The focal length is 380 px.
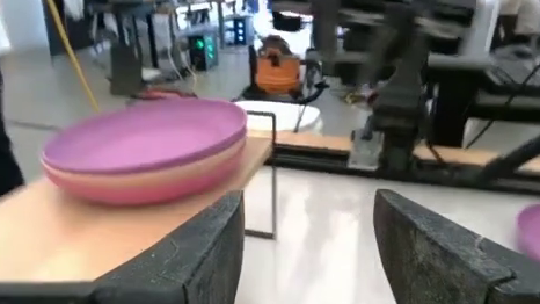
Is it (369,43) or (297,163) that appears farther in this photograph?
(297,163)

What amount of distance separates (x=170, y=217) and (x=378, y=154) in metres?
0.488

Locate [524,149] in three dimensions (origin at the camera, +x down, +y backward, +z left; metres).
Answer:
(-0.005, -0.602, -0.416)

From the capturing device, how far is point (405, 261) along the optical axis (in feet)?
0.277

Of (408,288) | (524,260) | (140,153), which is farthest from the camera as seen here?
(140,153)

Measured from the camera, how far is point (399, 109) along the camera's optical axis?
616 millimetres

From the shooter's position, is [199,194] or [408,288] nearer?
[408,288]

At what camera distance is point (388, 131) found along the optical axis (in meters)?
0.651

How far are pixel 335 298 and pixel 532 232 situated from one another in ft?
0.997

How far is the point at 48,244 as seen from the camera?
0.928ft

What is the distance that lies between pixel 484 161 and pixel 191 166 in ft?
2.022

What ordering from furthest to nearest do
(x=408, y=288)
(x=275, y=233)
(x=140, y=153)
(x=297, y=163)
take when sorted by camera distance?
(x=297, y=163), (x=275, y=233), (x=140, y=153), (x=408, y=288)

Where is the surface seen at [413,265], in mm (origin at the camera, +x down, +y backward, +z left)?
(24, -81, -31)

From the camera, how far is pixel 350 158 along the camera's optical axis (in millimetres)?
704

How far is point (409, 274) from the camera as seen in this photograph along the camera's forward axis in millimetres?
82

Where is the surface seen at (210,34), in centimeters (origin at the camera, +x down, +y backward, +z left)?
(-144.4, -459.1, 73.1)

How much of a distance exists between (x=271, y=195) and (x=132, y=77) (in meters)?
3.702

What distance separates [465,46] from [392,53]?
72 millimetres

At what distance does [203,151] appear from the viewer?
310mm

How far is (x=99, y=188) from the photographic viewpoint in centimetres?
29.7

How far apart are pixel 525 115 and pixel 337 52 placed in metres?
0.783

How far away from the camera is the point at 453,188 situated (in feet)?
2.095

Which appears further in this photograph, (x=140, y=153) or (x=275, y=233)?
(x=275, y=233)
